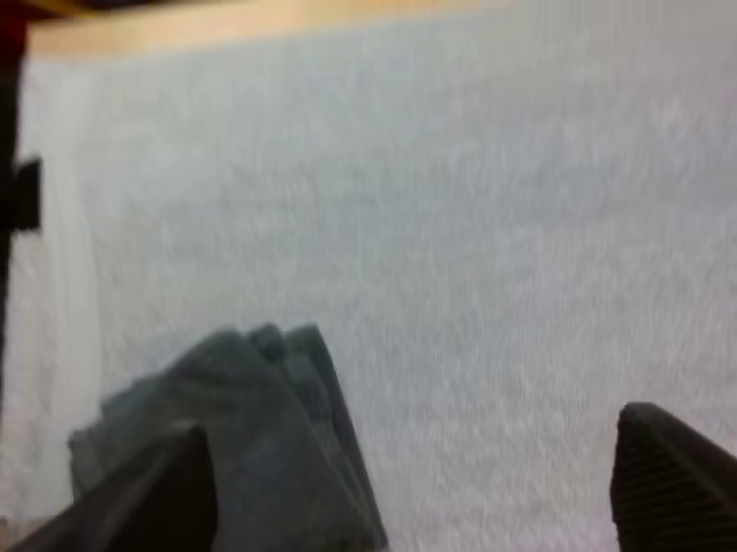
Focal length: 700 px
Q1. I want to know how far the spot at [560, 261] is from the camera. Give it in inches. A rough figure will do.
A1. Maybe 21 in.

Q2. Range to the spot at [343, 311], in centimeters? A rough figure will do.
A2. About 52 cm.

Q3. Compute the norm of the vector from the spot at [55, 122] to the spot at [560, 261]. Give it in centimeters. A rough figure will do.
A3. roughly 44 cm

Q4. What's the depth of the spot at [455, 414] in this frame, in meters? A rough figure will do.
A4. Close to 0.48 m.

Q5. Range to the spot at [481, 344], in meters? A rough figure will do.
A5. Estimated at 0.50 m.

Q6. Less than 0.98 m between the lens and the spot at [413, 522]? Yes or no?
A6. yes

